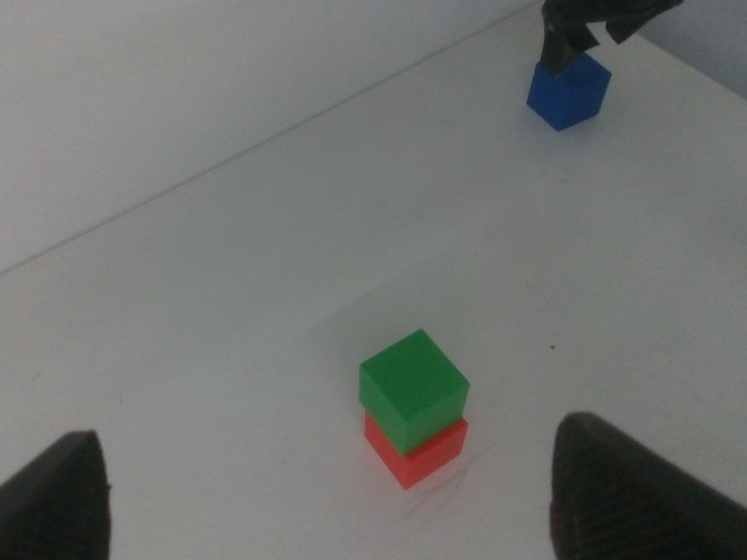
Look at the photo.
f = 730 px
Q: How much reach is still needed along the approach axis to get level with the green cube?
A: Approximately 29 cm
Q: Measure the sideways offset of the green cube from the jaws.
A: Right 6 cm
